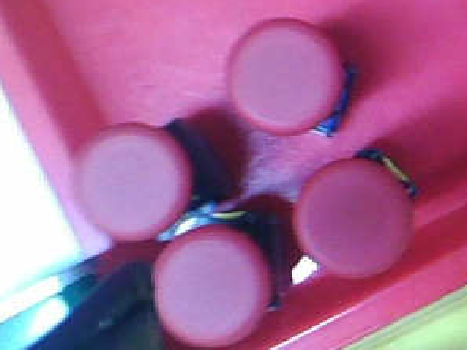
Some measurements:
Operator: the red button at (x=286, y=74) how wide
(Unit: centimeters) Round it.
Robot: It's about 4 centimeters across.
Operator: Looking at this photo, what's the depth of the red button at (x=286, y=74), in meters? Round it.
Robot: 0.24 meters.
